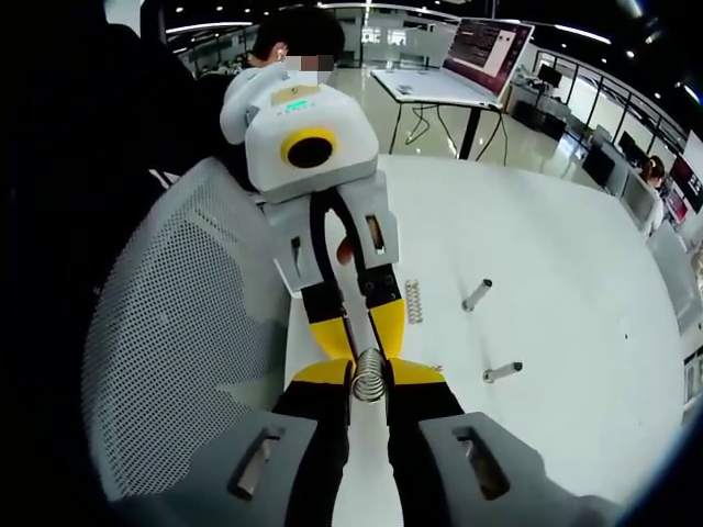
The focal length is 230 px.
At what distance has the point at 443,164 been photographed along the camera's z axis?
461 millimetres

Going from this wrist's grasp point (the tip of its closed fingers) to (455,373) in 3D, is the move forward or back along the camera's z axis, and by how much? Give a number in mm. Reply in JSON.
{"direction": "forward", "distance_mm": 89}

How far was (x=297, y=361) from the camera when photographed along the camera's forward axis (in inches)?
8.84

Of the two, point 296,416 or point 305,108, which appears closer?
point 296,416

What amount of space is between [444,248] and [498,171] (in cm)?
32.1

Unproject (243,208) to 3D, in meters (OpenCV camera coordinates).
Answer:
(-0.132, -0.058, 0.234)

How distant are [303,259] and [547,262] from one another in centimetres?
38.8

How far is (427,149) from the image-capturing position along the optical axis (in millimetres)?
1872

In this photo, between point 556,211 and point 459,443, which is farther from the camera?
point 556,211

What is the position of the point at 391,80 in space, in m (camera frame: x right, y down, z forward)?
(0.077, -0.447, 0.452)

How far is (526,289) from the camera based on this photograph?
10.80 inches

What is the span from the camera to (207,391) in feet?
0.49

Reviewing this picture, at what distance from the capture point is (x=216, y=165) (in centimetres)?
19.0

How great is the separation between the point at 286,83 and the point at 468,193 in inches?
15.46

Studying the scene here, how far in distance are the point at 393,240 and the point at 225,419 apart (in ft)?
0.72

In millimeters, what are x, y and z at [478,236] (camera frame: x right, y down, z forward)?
(185, -37, 333)

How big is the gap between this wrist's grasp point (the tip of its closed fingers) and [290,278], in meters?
0.07

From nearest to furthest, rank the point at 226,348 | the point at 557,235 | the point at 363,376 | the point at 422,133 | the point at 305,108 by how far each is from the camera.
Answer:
the point at 305,108
the point at 363,376
the point at 226,348
the point at 557,235
the point at 422,133

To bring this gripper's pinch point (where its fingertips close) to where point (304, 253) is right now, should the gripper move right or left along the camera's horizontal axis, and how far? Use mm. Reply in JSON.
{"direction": "left", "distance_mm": 38}

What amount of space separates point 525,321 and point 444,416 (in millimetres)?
270

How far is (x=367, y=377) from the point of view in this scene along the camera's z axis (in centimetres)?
10.7

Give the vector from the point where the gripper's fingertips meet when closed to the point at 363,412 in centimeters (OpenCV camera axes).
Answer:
(-0.2, 8.8, 6.9)

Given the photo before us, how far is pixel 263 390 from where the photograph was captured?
0.21 metres

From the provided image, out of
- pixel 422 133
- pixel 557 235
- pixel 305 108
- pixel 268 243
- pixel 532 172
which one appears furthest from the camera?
pixel 422 133

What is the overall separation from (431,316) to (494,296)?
0.322 feet

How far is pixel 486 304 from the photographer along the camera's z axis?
0.26m

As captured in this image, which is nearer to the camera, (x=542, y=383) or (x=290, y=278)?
(x=290, y=278)
